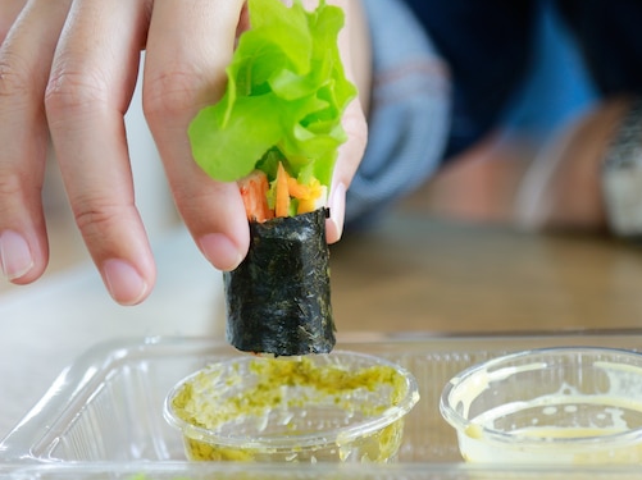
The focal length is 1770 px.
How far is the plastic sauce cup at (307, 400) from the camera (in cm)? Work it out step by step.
Opposite edges: (163, 406), (418, 400)
Physical size: about 7.3 cm
Size in the image = sqrt((418 - 163)^2 + (406 - 400)^2) = 255 px
Distance = focal length * physical size / size in the image = 1770 * 7.3 / 255 = 50.7 cm
